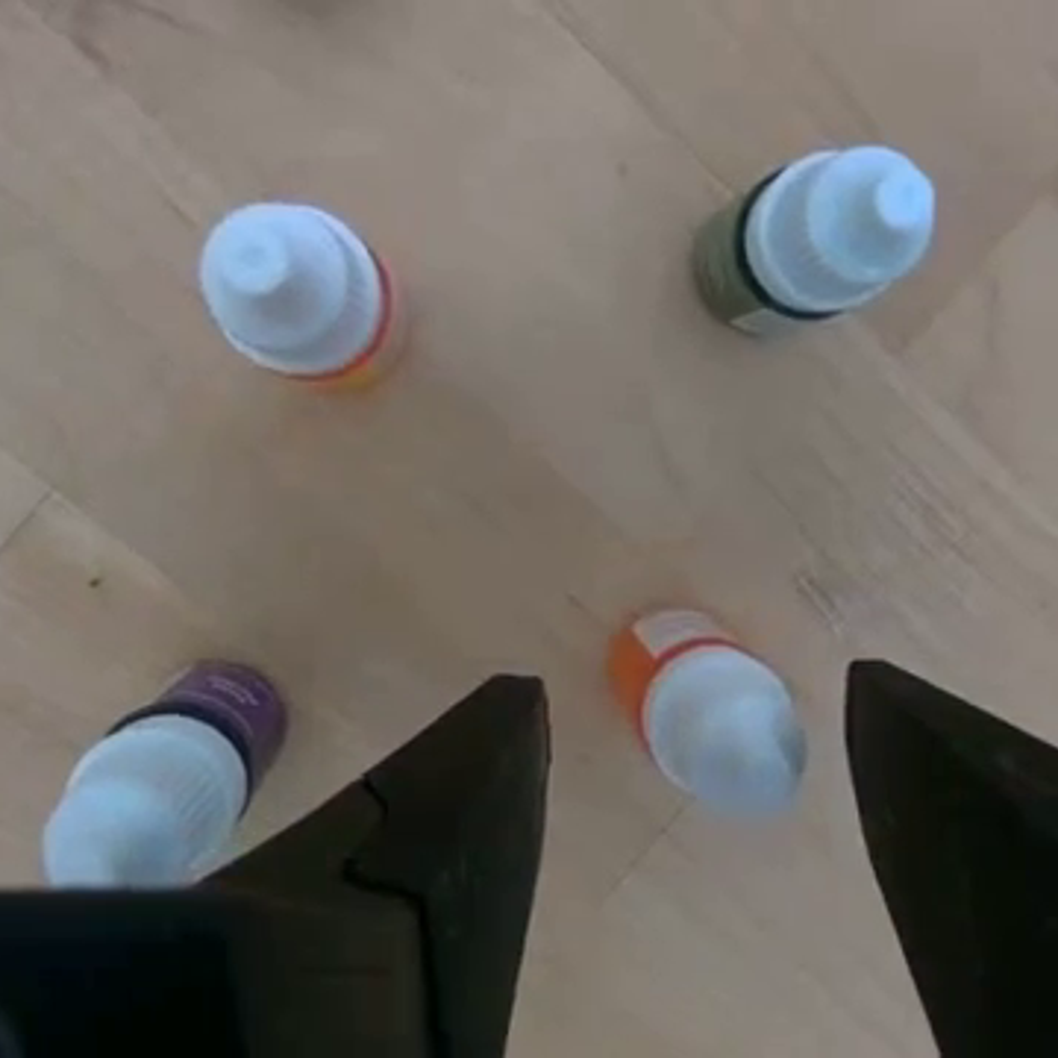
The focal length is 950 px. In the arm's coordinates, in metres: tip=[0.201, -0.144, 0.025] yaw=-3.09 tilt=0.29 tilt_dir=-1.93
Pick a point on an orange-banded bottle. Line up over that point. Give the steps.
Orange-banded bottle: pixel (709, 706)
Going straight down, the gripper lands at: (698, 696)
Offset right in the picture ≈ 0.000 m
Offset up in the picture ≈ 0.000 m
Picture right, in the arm's axes = (cos(yaw), sin(yaw)) = (cos(-3.09), sin(-3.09)) = (-0.999, -0.052)
Picture up, in the arm's axes = (-sin(yaw), cos(yaw)) = (0.052, -0.999)
Move = offset right * picture right + offset up * picture up = 0.000 * (-0.999, -0.052) + 0.000 * (0.052, -0.999) = (0.000, 0.000) m
New position = tip + move = (0.201, -0.144) + (0.000, 0.000) = (0.201, -0.144) m
Length of the move = sqrt(0.000^2 + 0.000^2) = 0.000 m
Lined up before moving (within 0.02 m)? 0.000 < 0.02, so yes
